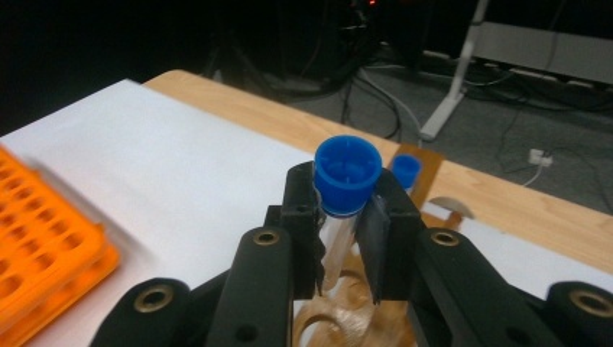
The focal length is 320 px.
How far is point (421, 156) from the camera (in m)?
0.244
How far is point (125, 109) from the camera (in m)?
0.473
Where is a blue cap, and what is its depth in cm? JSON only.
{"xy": [405, 164], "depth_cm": 18.1}
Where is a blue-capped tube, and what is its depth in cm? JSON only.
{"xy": [347, 158], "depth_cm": 7.5}
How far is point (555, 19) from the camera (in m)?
1.410
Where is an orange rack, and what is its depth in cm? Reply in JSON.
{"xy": [58, 255], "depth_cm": 23.4}
